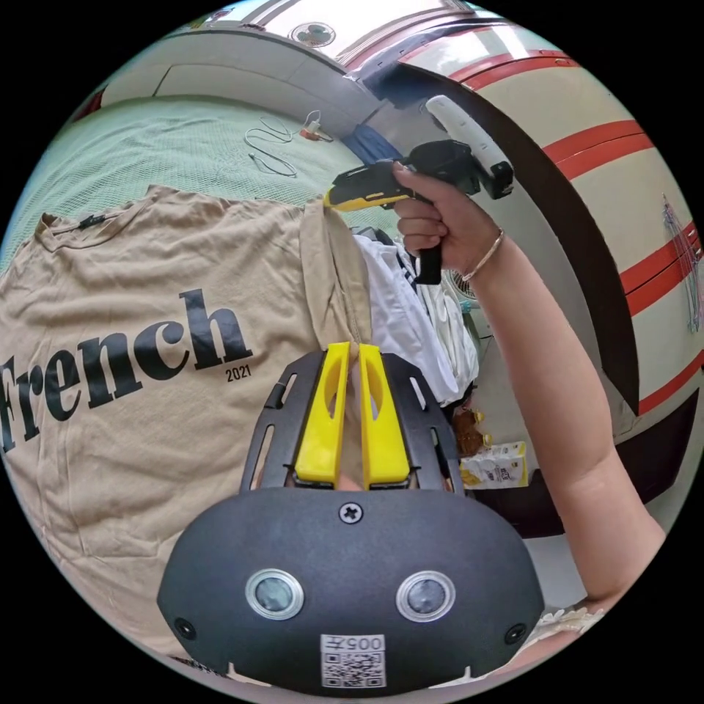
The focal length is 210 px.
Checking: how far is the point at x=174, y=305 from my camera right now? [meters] 0.24 m or so.
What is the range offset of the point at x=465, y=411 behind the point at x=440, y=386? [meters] The gap is 1.20 m.
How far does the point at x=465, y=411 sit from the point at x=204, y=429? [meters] Close to 1.86 m.
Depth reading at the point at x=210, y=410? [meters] Approximately 0.24 m.
